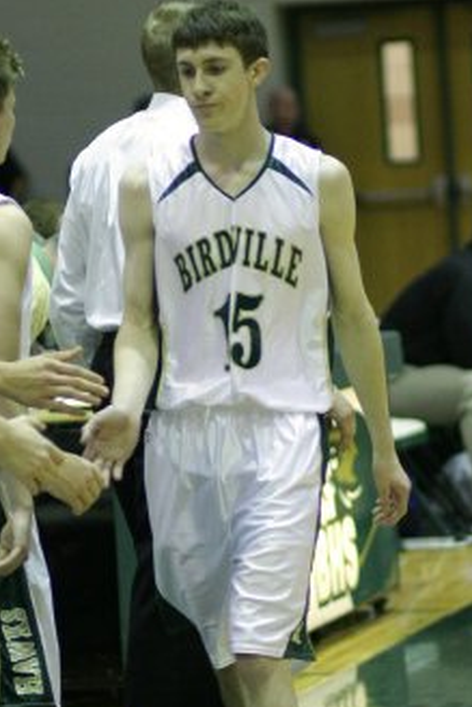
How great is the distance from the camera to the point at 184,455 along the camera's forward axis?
24.4 ft

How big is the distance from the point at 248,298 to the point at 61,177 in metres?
16.1

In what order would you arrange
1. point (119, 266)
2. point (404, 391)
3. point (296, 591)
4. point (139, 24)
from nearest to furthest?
point (296, 591) < point (119, 266) < point (404, 391) < point (139, 24)

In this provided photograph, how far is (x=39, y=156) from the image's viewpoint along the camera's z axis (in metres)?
23.5

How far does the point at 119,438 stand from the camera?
7100 millimetres

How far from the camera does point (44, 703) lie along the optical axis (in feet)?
23.8

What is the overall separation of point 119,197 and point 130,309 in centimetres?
21

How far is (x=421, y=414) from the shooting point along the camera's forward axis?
15.7 metres

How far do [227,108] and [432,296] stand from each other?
8823 millimetres

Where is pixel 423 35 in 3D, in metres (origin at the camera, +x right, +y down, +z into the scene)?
(1.08, -1.82, 23.72)

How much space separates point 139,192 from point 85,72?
16.1 meters

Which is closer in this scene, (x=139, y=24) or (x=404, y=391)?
(x=404, y=391)

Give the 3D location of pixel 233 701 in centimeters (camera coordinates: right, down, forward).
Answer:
(0, 66, 785)

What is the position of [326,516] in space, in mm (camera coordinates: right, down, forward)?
(266, 478, 12153)

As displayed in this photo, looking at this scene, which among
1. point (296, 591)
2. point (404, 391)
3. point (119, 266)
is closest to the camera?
point (296, 591)

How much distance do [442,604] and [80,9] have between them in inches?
417

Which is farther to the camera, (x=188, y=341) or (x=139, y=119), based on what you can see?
(x=139, y=119)

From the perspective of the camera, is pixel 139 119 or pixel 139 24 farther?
pixel 139 24

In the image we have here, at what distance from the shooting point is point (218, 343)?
742 centimetres

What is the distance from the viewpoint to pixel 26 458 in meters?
6.38

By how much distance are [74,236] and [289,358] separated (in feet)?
6.02

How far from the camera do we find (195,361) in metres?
7.44

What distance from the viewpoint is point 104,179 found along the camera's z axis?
9039mm
